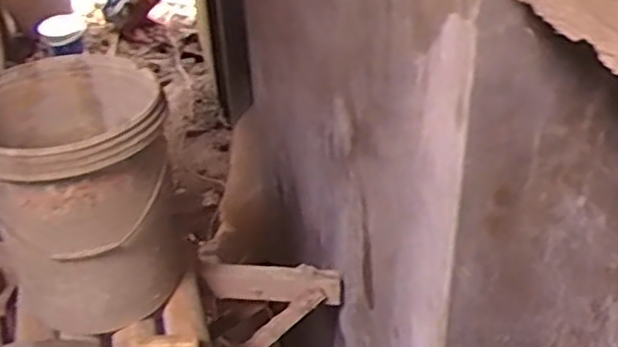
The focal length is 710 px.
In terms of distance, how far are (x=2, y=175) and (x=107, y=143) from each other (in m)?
0.155

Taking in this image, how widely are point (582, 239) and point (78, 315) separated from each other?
80.1 centimetres

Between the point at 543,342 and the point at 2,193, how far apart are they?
0.786 meters

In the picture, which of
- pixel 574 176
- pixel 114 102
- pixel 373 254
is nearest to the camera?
pixel 574 176

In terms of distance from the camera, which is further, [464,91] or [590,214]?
[590,214]

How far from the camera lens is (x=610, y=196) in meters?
0.793

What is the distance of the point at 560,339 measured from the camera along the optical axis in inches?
35.81

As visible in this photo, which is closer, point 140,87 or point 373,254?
point 373,254

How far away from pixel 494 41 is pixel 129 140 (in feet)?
1.946

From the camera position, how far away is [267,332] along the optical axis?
143.2cm

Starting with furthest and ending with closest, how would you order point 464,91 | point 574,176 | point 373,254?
point 373,254 → point 574,176 → point 464,91

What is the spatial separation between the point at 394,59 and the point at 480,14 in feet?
0.826

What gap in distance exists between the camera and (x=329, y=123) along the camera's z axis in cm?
129.9

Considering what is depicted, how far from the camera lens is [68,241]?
109.4cm

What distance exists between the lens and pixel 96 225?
1.090m

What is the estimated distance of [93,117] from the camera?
1335mm

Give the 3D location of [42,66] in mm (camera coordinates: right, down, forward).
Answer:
(-461, -185, 1227)

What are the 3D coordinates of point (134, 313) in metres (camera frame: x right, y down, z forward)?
(-0.297, 0.239, 1.207)

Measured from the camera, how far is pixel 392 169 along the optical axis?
0.976 meters

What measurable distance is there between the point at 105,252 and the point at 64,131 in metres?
0.318

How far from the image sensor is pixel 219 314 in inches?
60.36

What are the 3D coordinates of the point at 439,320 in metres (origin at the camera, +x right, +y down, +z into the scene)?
(0.155, 0.175, 0.843)

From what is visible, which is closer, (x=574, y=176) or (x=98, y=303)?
(x=574, y=176)
